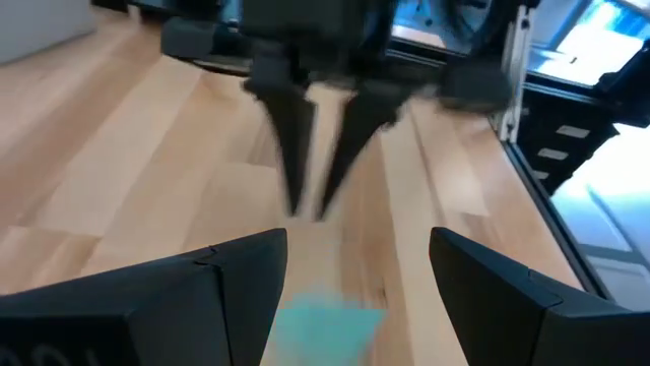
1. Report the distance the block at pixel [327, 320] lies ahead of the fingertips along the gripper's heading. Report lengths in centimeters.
4.5
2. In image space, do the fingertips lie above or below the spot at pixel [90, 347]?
above
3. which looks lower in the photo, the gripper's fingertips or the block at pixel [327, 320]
the block at pixel [327, 320]
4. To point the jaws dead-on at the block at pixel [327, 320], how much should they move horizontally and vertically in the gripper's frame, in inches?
left by 0.4, down by 2.9
